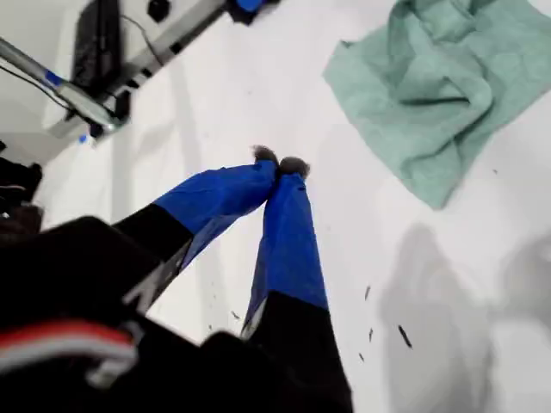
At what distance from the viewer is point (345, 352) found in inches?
13.16
